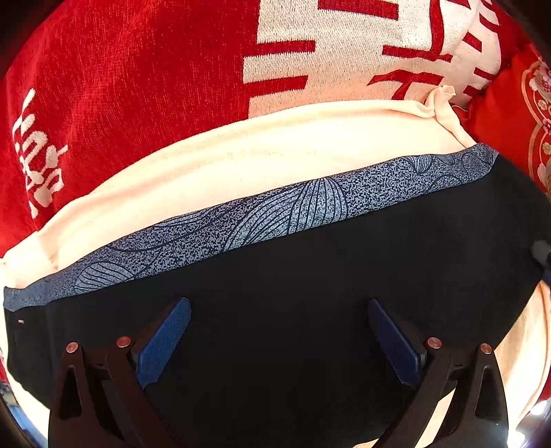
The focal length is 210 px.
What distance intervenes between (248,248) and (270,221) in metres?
0.023

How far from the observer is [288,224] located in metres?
0.141

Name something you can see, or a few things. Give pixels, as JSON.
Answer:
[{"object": "blue patterned band", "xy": [275, 213]}, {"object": "red embroidered cushion", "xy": [526, 113]}, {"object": "cream cloth", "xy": [258, 152]}, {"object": "pants", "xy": [309, 292]}]

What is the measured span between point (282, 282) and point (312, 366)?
54 mm

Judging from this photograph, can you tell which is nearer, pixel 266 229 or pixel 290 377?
pixel 290 377

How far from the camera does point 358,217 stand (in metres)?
0.143

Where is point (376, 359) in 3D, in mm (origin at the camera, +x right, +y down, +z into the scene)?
(57, 71, 94)

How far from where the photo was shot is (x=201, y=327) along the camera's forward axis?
0.379ft

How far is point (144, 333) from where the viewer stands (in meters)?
0.075

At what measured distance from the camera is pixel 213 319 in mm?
118

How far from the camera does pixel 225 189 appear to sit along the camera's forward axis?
140 millimetres

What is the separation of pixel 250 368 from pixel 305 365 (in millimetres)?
31

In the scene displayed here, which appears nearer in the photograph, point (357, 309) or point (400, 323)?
point (400, 323)

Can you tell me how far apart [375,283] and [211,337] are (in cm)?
10.5

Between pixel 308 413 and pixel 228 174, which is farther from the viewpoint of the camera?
pixel 228 174

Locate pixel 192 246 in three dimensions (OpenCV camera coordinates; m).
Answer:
(-0.057, 0.008, 0.137)

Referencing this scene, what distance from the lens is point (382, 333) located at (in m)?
0.089

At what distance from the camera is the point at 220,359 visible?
104mm
